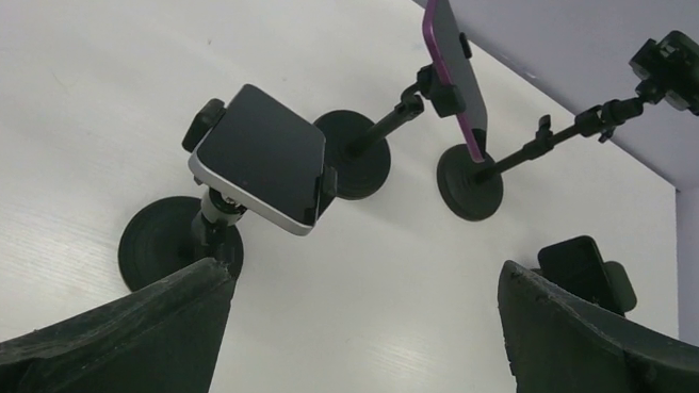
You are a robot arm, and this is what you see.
If this photo were turned upside down, would the dark phone at (685, 71) show up to the left or right of the silver phone at (259, 159)? Answer: left
Are both of these false from the camera's view: 'the silver phone at (259, 159) is right of the gripper' and 'the gripper is left of the silver phone at (259, 159)'? Answer: yes
For a time-of-flight sensor at the lens, would the dark phone at (685, 71) or the silver phone at (259, 159) return its echo later? Answer the dark phone at (685, 71) or the silver phone at (259, 159). Answer: the dark phone
If the dark phone at (685, 71) were knocked straight sideways toward the farther of the photo's left and right edges, which edge would it head for, left or right? Answer: left
